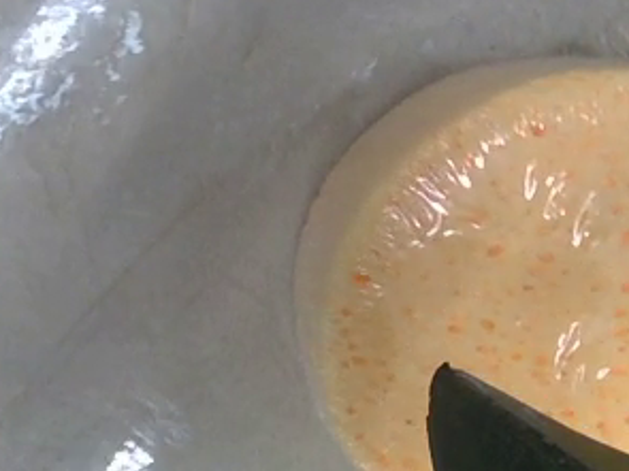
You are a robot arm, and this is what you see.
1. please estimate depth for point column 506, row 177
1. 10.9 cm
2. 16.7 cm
2
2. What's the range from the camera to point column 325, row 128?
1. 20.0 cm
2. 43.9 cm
1
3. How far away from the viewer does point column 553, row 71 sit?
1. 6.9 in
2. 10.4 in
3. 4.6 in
1
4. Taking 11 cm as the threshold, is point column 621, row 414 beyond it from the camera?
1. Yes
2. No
1
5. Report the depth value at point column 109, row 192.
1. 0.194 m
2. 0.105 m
1
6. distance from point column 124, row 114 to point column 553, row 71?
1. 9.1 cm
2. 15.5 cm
1
